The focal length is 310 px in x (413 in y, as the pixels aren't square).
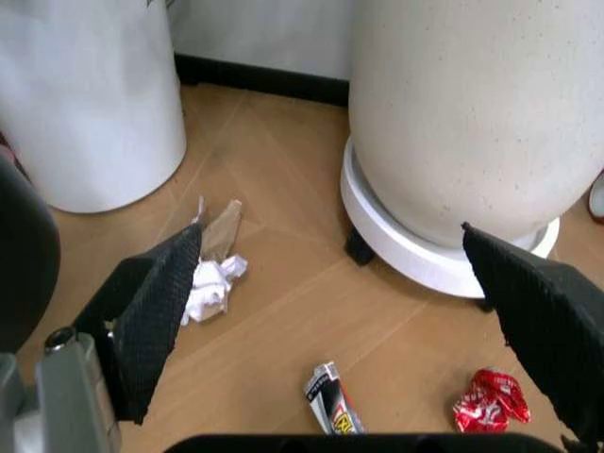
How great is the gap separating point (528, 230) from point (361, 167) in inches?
9.91

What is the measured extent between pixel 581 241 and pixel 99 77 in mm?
969

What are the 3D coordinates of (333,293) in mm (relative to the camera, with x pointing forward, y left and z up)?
(553, -62, -86)

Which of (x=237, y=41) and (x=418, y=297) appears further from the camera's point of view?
(x=237, y=41)

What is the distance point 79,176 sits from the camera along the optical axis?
597 millimetres

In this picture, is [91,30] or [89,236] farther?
[89,236]

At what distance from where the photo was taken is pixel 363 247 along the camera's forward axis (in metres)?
0.586

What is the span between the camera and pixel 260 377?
468 millimetres

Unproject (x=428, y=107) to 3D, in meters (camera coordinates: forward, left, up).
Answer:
(0.363, -0.154, 0.109)

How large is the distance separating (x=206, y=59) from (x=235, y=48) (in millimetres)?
102

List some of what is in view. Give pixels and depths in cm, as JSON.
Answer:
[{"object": "red scrap", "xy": [491, 401], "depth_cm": 40.6}, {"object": "dark wrapper", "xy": [330, 406], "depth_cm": 41.9}]

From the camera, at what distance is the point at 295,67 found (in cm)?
92.1

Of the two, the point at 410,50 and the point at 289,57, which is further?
the point at 289,57

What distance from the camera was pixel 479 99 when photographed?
0.327 metres

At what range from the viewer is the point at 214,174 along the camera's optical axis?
0.734m

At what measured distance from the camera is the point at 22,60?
0.473m

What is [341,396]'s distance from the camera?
42.7 centimetres

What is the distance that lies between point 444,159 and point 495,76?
3.44 inches
